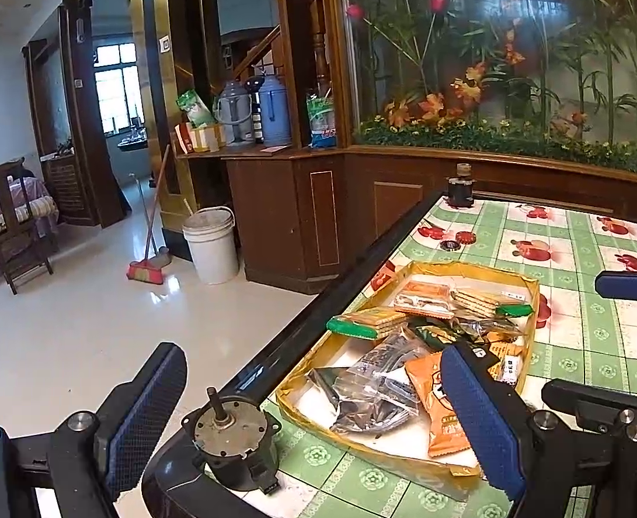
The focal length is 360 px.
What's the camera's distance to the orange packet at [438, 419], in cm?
Roughly 25.2 cm.
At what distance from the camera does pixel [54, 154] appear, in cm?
Roughly 346.4 cm.
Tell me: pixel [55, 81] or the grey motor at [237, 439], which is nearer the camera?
the grey motor at [237, 439]
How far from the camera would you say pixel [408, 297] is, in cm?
Roughly 37.9 cm from the viewpoint.
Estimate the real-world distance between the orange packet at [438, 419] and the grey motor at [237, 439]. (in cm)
About 15.3 cm, straight-line.
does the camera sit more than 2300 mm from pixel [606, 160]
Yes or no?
no
